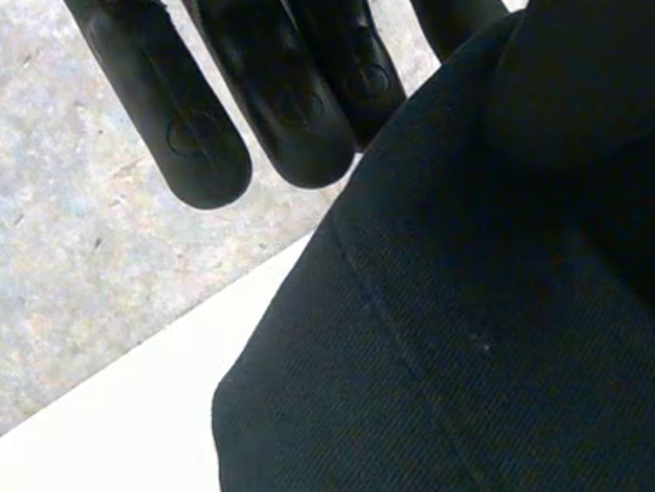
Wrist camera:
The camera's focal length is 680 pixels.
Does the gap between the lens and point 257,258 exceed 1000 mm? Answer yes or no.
No.

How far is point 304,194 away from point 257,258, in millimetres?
77 mm.

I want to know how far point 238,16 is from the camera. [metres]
0.124 m.

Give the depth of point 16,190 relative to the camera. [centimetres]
58.8 cm.

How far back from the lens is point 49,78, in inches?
22.8 in.

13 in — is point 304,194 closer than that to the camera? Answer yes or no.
No.

